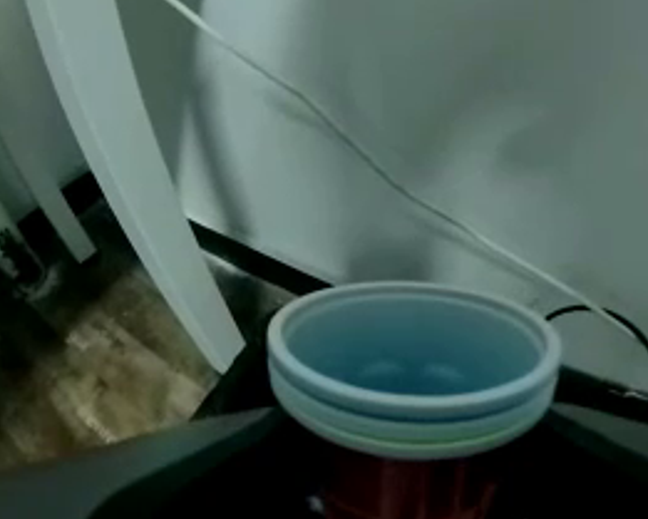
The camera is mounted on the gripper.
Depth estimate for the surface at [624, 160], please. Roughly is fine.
roughly 249 mm
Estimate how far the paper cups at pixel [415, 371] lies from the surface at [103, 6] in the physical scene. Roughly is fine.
roughly 303 mm
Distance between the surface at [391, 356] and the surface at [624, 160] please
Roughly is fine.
roughly 302 mm
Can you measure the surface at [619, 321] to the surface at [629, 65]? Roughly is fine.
roughly 245 mm
